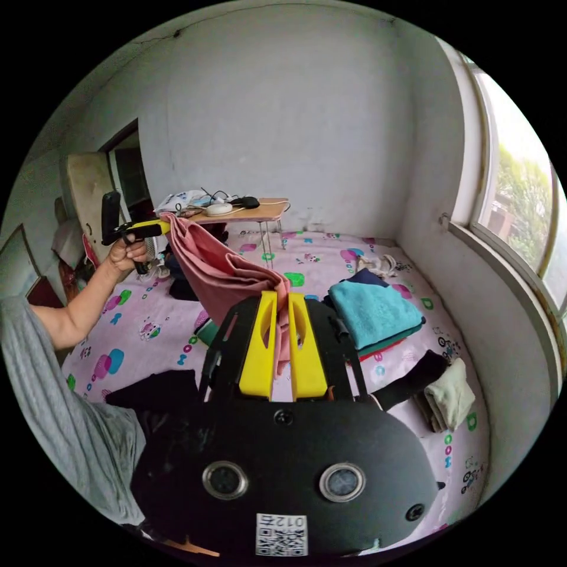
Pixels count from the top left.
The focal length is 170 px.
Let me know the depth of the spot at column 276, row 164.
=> about 1.33 meters
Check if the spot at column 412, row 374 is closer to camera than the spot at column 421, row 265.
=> yes
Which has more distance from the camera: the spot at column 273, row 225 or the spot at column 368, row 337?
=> the spot at column 273, row 225
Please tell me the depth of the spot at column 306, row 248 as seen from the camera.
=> about 1.51 meters
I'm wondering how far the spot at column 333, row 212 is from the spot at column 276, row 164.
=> about 0.76 meters
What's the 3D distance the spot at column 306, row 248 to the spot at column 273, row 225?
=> about 0.50 meters
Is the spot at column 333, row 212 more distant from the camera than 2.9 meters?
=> no
